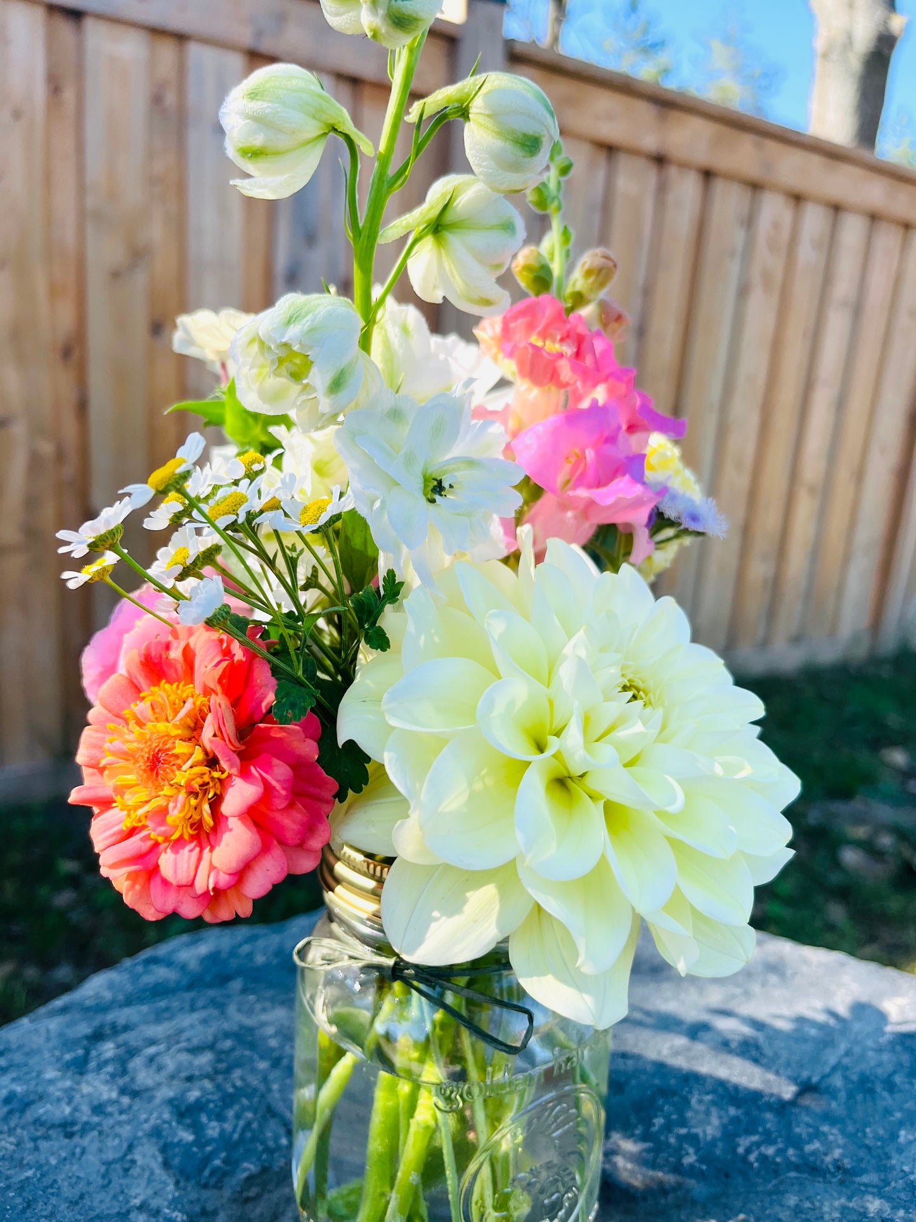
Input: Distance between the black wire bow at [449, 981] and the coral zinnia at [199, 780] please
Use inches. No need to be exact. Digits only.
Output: 4
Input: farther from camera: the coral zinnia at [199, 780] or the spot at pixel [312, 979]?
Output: spot at pixel [312, 979]
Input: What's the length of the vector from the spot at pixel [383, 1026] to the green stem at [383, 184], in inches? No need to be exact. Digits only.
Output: 10
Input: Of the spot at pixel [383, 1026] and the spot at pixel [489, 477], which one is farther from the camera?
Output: spot at pixel [383, 1026]
